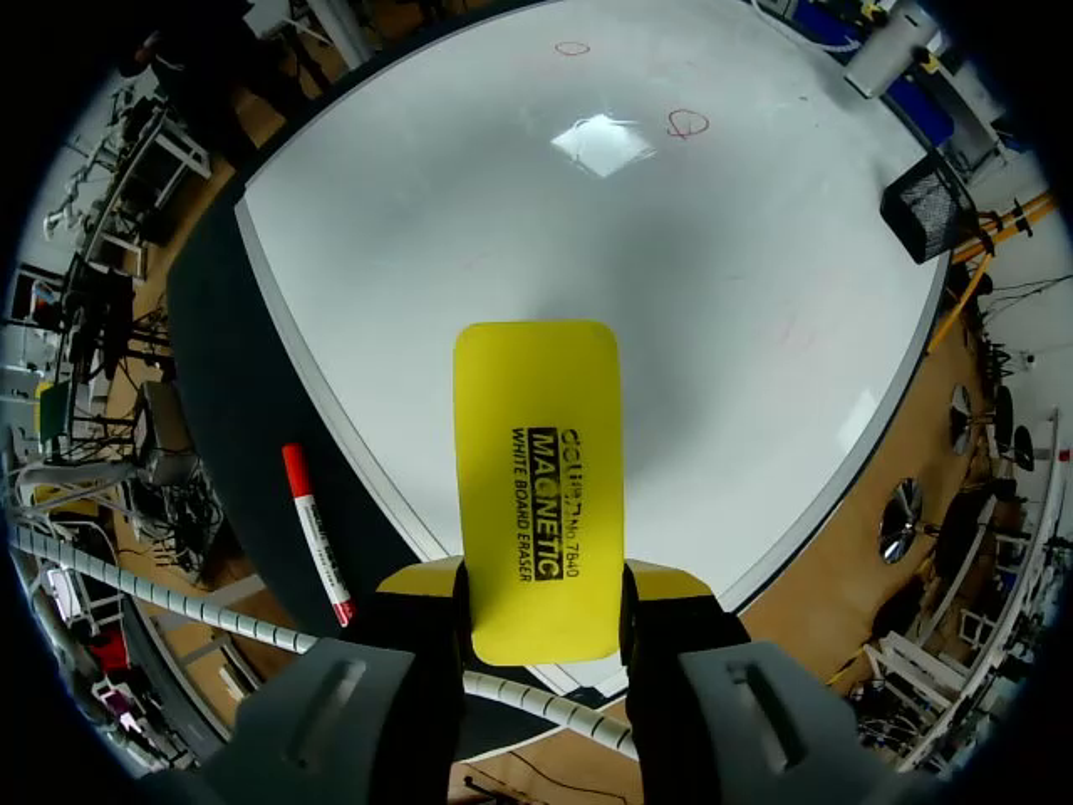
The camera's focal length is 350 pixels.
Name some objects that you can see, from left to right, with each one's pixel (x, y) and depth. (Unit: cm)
- red and white marker: [341, 601]; 19.1 cm
- whiteboard: [696, 181]; 19.4 cm

